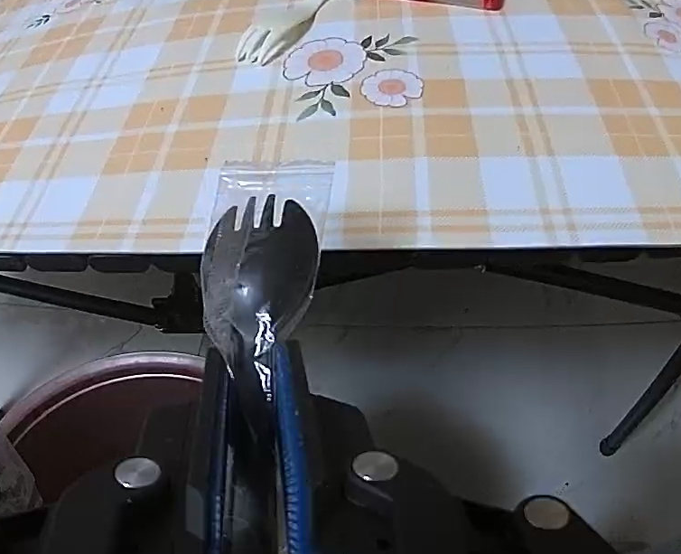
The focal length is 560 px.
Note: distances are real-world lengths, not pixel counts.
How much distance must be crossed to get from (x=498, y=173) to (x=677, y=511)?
58.4 centimetres

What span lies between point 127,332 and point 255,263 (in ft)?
2.29

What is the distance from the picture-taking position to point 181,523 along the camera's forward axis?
7.1 centimetres

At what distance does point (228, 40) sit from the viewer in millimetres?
266

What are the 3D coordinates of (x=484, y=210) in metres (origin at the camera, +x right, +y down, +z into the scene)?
(0.049, -0.022, 0.183)

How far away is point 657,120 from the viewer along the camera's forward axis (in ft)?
0.65

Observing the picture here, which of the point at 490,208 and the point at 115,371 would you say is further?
the point at 115,371

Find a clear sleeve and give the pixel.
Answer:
(258, 272)

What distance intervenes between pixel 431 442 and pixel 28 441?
0.45 metres

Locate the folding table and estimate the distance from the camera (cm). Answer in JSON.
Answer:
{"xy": [431, 137], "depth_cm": 20.5}

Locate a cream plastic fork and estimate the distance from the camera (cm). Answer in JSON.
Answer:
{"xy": [295, 23], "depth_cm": 26.5}

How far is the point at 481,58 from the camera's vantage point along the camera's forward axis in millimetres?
232

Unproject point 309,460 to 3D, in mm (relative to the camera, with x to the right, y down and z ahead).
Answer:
(-4, 28, 81)

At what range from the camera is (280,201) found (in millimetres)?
139

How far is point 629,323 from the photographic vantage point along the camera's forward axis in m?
0.68

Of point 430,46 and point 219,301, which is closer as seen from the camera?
point 219,301

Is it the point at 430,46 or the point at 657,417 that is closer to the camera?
the point at 430,46

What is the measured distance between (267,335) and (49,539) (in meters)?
0.07

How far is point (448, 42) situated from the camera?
24.1 cm

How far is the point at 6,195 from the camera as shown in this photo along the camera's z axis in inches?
8.56
